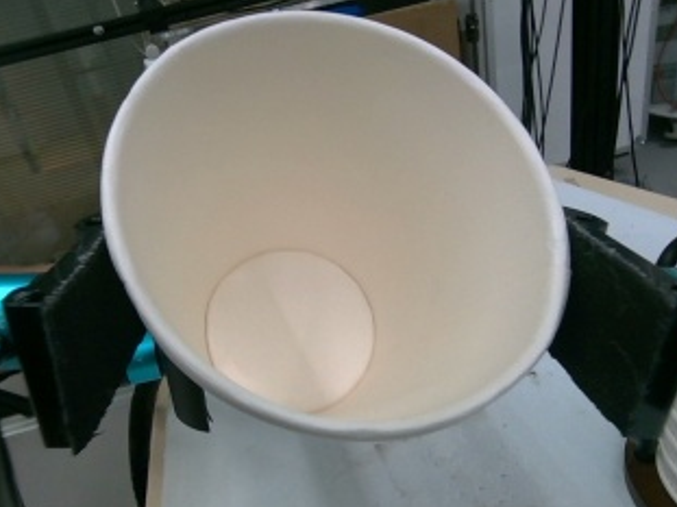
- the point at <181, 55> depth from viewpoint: 8.6 centimetres
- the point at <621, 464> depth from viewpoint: 26.4 centimetres
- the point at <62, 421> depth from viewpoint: 7.0 centimetres
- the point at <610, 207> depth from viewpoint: 53.2 centimetres
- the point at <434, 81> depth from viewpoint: 10.4 centimetres
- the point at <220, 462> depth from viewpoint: 30.9 centimetres
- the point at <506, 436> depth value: 29.2 centimetres
